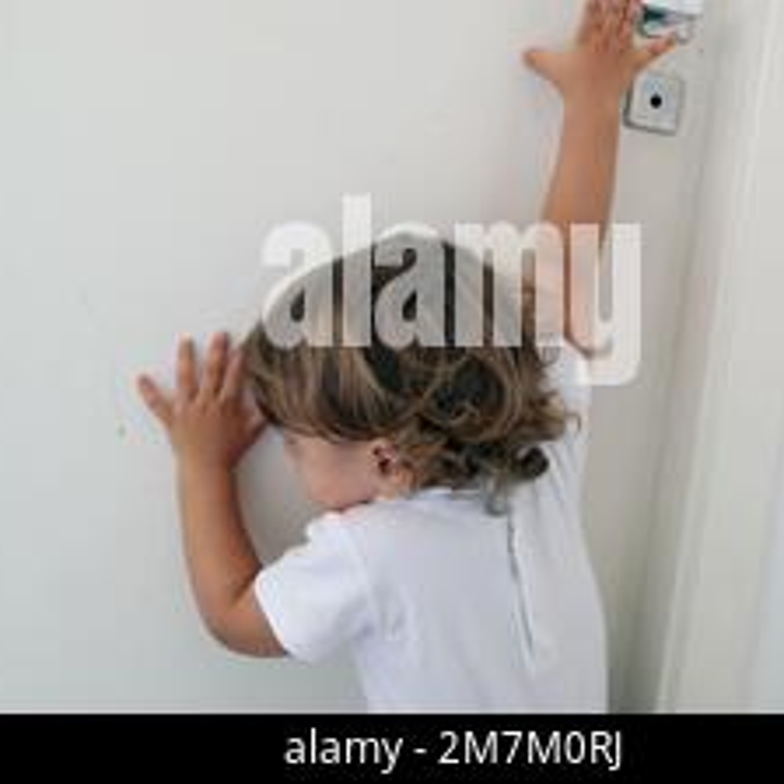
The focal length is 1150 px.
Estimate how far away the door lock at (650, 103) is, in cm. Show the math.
Edge pixels: (654, 71), (654, 133)
Real size ≈ 6.2 cm
Size in pixels = 133 - 71 = 62 px
Distance from the camera = focal length × real size / size in pixels = 1150 × 6.2 / 62 = 115.0 cm
